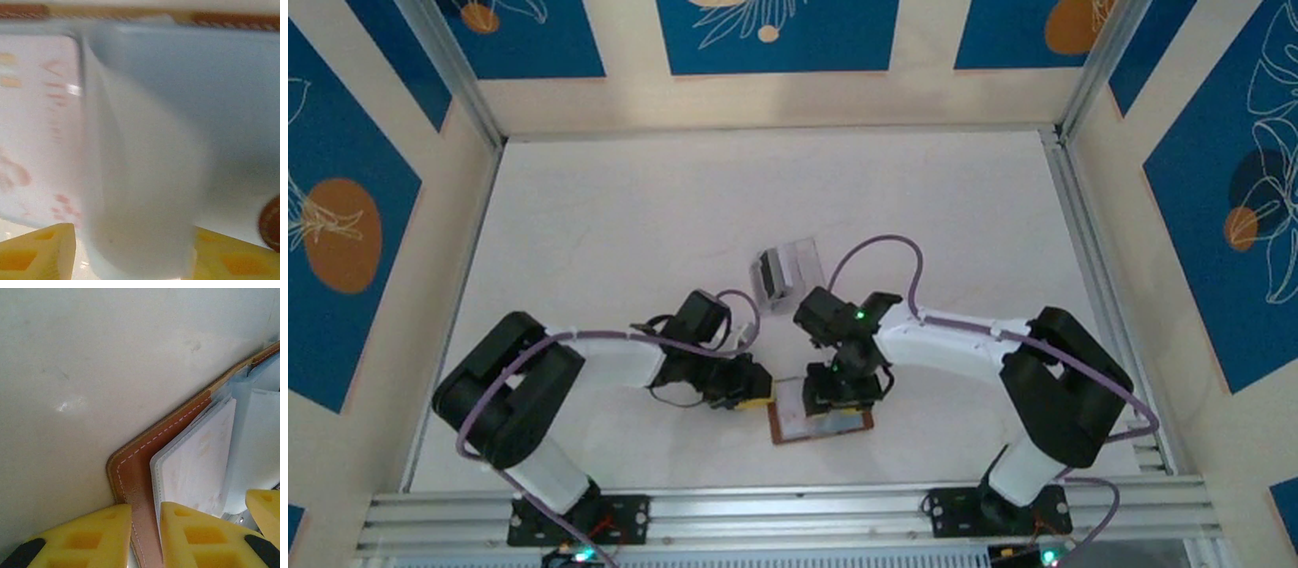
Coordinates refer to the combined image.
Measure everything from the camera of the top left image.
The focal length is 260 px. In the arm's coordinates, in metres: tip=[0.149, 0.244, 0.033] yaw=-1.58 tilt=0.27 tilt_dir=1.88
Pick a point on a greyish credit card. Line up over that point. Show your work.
Greyish credit card: pixel (137, 203)
Going straight down, the gripper lands at: (127, 231)
Gap right in the image ≈ 0.003 m
Gap up in the image ≈ 0.014 m
Image right, in the arm's axes = (cos(yaw), sin(yaw)) = (cos(-1.58), sin(-1.58)) = (-0.009, -1.000)
Image up, in the arm's axes = (-sin(yaw), cos(yaw)) = (1.000, -0.009)
Move = gap right * image right + gap up * image up = 0.003 * (-0.009, -1.000) + 0.014 * (1.000, -0.009) = (0.014, -0.003) m
Goal = tip + move = (0.149, 0.244) + (0.014, -0.003) = (0.163, 0.241) m
Distance to move = sqrt(0.014^2 + (-0.003)^2) = 0.014 m
Lined up to begin with (within 0.02 m)? 0.014 < 0.02, so yes
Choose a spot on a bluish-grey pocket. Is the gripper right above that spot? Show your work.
Bluish-grey pocket: pixel (228, 85)
Going straight down, the gripper lands at: (127, 231)
Gap right in the image ≈ 0.026 m
Gap up in the image ≈ 0.054 m
Image right, in the arm's axes = (cos(yaw), sin(yaw)) = (cos(-1.58), sin(-1.58)) = (-0.009, -1.000)
Image up, in the arm's axes = (-sin(yaw), cos(yaw)) = (1.000, -0.009)
Move = gap right * image right + gap up * image up = 0.026 * (-0.009, -1.000) + 0.054 * (1.000, -0.009) = (0.054, -0.026) m
Goal = tip + move = (0.149, 0.244) + (0.054, -0.026) = (0.203, 0.218) m
Distance to move = sqrt(0.054^2 + (-0.026)^2) = 0.060 m
Lined up (within 0.02 m)? 0.060 >= 0.02, so no
